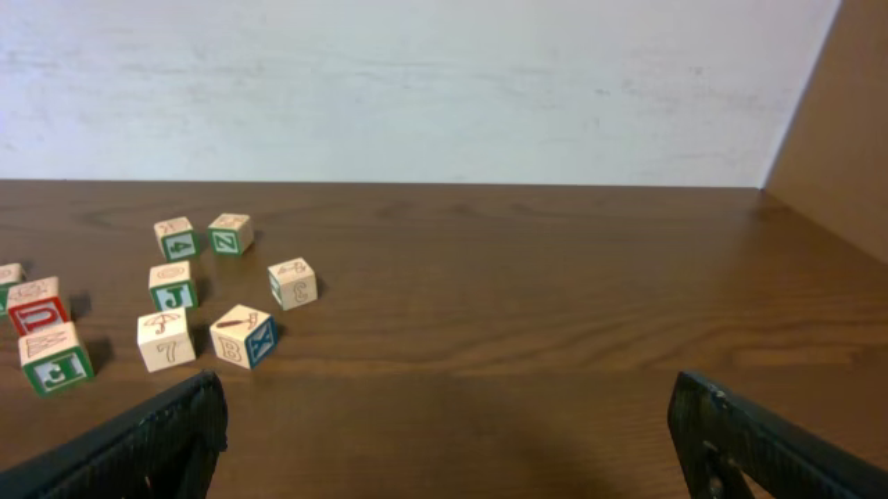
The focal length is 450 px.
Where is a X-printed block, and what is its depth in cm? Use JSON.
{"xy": [161, 338], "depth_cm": 30.1}
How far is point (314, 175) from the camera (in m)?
0.593
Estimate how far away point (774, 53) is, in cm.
56.9
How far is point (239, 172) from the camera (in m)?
0.581
